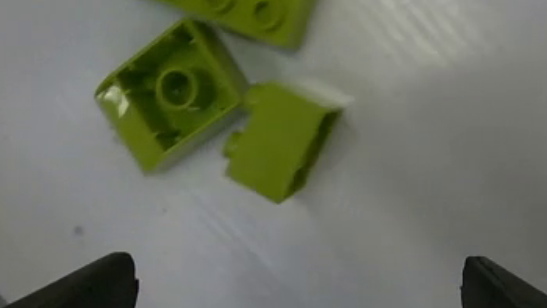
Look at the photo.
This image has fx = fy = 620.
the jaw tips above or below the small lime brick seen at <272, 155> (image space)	below
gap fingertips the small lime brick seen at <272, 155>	0.041m
